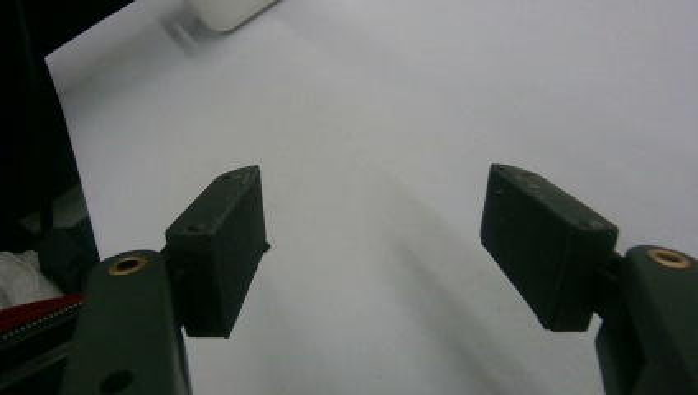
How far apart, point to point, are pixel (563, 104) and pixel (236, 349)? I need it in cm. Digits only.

20.5

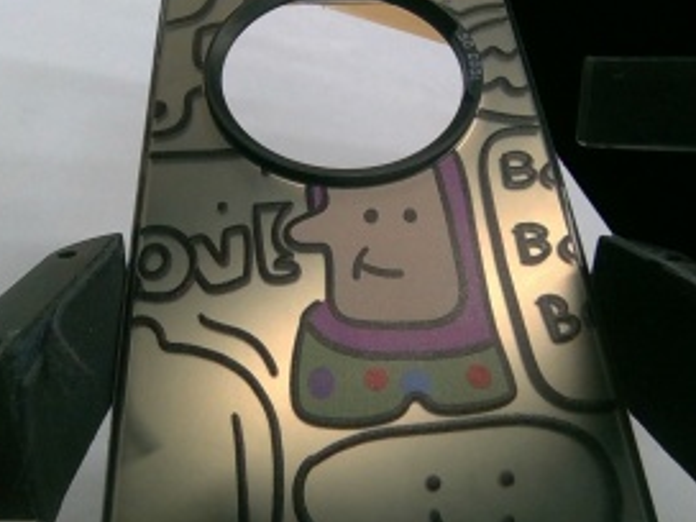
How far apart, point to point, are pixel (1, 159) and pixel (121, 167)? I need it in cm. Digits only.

4.1

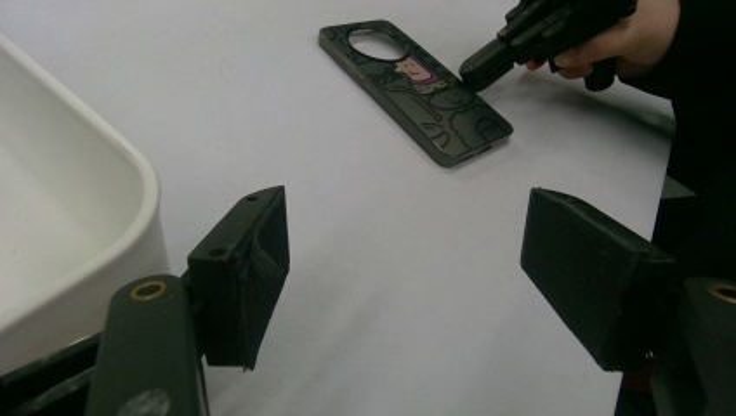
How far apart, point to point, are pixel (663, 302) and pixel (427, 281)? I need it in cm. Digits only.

13.3

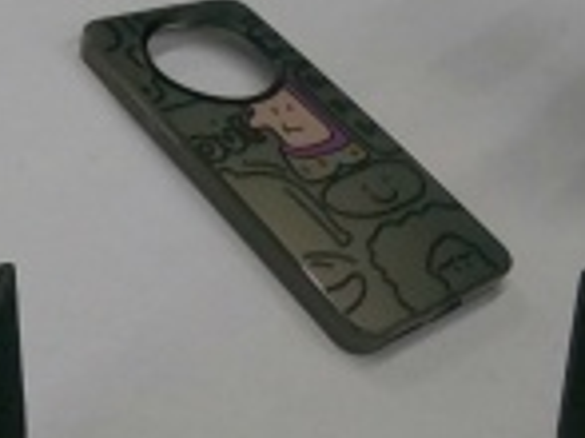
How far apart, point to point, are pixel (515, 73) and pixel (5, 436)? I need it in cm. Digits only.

36.9

